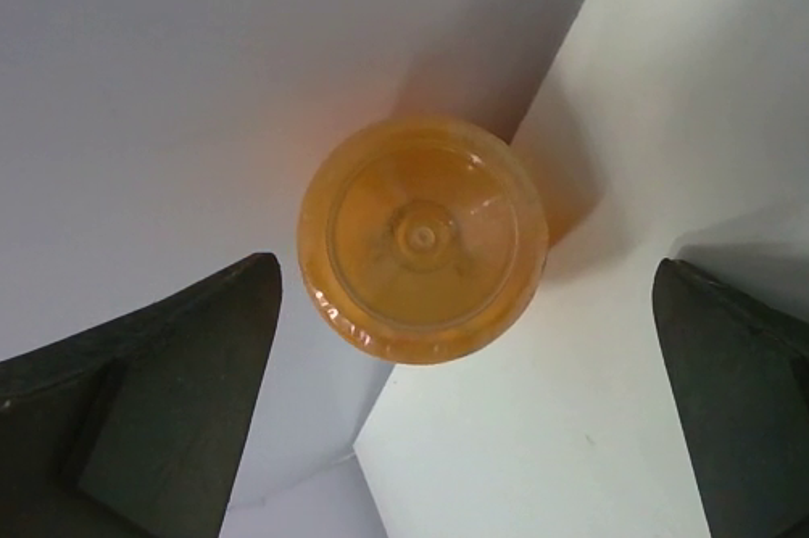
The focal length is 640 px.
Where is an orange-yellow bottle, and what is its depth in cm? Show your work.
Pixel: (424, 229)
Edges: (298, 240), (547, 240)
Size in the image = 547 - 298 = 249 px
Physical size ≈ 6.0 cm
Distance = focal length × physical size / size in the image = 640 × 6.0 / 249 = 15.4 cm
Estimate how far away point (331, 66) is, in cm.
16.0
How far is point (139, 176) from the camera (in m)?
0.166
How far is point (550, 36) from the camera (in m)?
0.157
